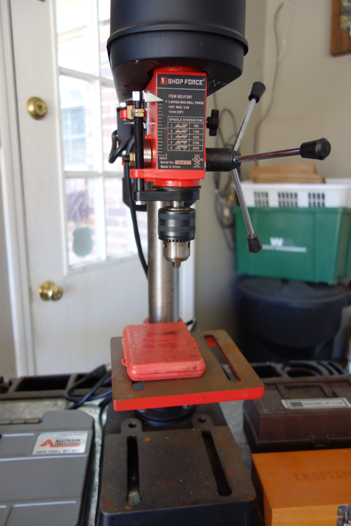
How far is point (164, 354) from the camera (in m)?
0.494
